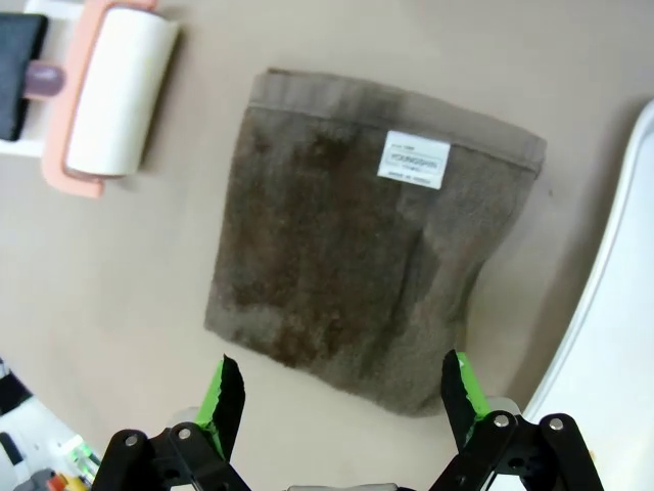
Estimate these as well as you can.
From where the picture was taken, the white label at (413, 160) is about 17.4 cm away.
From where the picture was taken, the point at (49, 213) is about 28.6 cm away.
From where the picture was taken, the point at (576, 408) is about 17.6 cm away.
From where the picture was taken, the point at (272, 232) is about 20.7 cm away.
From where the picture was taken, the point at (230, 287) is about 22.0 cm away.
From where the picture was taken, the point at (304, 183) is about 19.7 cm away.
